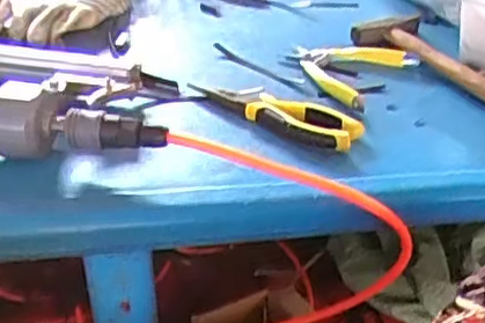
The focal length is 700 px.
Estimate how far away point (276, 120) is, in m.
0.62
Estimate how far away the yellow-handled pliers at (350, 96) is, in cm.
70.1
